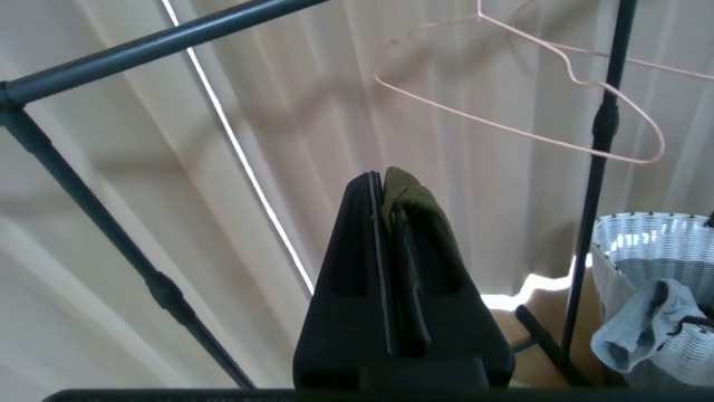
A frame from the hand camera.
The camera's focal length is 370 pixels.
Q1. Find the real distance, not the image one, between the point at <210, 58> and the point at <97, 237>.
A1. around 412 mm

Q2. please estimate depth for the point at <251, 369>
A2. around 1002 mm

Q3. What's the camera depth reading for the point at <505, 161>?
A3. around 862 mm

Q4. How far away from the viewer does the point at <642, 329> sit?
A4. around 618 mm

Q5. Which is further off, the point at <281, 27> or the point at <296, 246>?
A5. the point at <296, 246>

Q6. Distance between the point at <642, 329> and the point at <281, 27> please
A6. around 791 mm

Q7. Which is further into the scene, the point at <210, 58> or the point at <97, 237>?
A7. the point at <97, 237>

